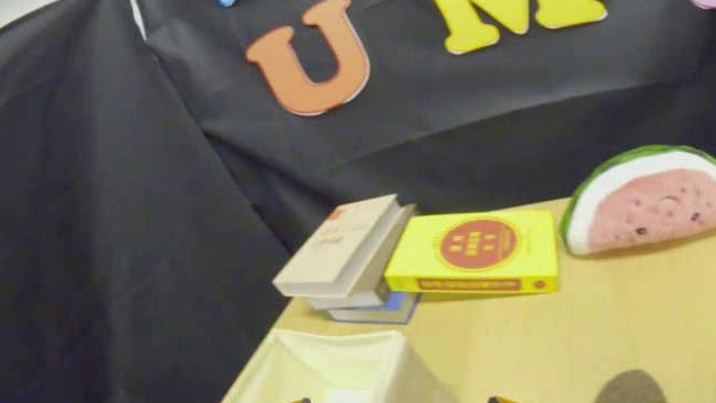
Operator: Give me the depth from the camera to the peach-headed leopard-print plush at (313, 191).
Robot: Peach-headed leopard-print plush not found
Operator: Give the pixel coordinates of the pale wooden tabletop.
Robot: (661, 308)
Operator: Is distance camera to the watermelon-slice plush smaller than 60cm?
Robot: Yes
